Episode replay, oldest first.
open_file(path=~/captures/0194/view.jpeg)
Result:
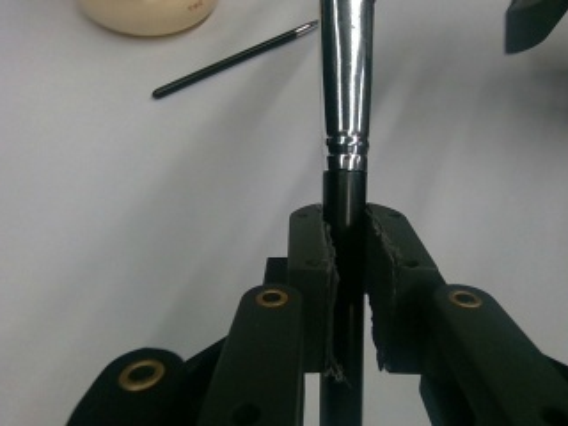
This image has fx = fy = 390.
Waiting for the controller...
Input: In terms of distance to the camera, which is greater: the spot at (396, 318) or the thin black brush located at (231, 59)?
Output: the thin black brush located at (231, 59)
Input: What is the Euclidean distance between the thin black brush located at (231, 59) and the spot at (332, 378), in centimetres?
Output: approx. 23.6 centimetres
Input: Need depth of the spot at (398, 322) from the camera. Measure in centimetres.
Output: approx. 7.2 centimetres
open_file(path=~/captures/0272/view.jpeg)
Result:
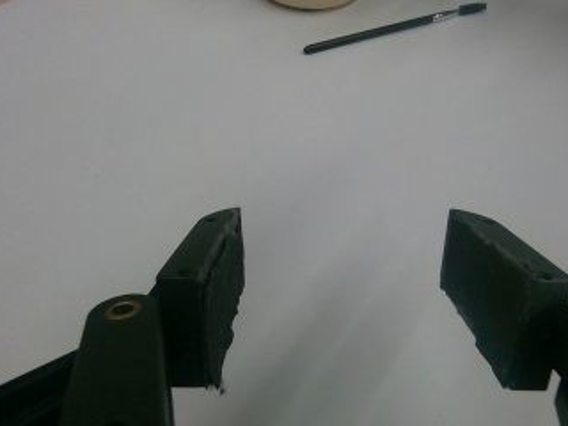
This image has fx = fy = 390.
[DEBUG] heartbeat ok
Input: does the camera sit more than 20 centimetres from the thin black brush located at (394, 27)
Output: yes
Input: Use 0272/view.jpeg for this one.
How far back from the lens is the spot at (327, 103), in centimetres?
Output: approx. 25.7 centimetres
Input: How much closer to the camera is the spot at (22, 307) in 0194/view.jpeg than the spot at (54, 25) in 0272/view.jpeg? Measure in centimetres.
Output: 11.3 centimetres
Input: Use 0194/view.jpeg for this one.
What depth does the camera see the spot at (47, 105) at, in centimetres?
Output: approx. 24.3 centimetres
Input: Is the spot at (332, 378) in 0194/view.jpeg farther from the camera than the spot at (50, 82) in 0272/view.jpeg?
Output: no
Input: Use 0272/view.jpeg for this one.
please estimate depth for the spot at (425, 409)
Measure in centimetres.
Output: approx. 15.6 centimetres
